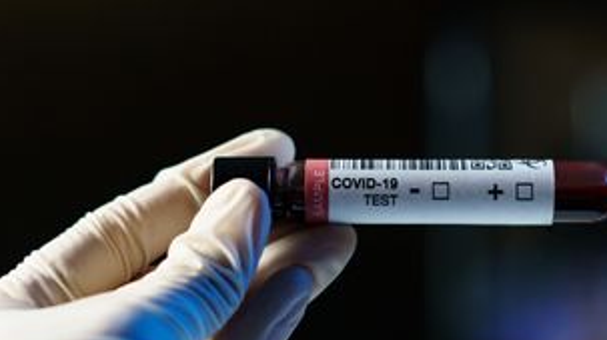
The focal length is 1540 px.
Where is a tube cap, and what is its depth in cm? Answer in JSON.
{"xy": [245, 171], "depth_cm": 36.8}
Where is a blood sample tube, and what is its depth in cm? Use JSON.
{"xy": [431, 189], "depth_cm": 35.5}
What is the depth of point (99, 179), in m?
0.51
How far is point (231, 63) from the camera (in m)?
0.53
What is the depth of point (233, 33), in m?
0.53
